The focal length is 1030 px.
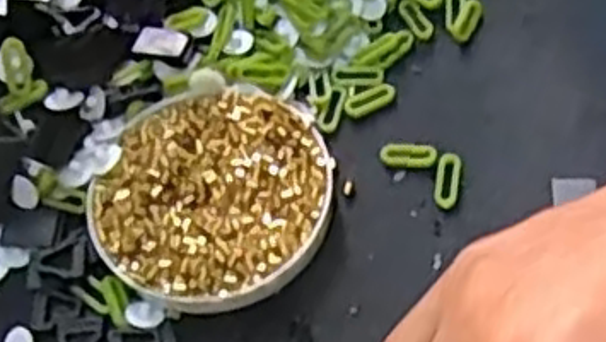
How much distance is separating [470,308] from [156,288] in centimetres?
12.0

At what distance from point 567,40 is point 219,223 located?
14.1 centimetres

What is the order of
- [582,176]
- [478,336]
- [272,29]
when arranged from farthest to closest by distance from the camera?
[272,29] → [582,176] → [478,336]

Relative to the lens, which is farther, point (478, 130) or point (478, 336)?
point (478, 130)

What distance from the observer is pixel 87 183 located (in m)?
0.34

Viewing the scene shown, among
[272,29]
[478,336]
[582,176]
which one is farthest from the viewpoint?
[272,29]

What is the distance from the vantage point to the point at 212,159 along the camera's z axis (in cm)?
34.0

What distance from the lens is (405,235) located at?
0.33m

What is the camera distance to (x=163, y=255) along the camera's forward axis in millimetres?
325

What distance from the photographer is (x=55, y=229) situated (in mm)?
347

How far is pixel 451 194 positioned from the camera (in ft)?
1.11

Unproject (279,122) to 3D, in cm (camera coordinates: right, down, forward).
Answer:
(-0.8, -1.6, 34.5)

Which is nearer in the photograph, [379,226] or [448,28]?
[379,226]

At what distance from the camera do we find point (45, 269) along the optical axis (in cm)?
33.6

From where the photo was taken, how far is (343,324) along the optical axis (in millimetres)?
321

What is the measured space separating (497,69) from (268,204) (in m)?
0.10

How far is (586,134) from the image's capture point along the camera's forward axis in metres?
0.34

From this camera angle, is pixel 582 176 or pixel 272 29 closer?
pixel 582 176

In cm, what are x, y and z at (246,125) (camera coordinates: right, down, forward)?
(-1.8, -1.5, 34.5)

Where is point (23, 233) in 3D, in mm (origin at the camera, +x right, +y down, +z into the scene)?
(-89, 20, 347)

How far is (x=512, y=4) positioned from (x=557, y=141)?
63 mm

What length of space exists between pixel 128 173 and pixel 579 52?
161 millimetres

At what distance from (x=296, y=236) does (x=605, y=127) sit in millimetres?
111
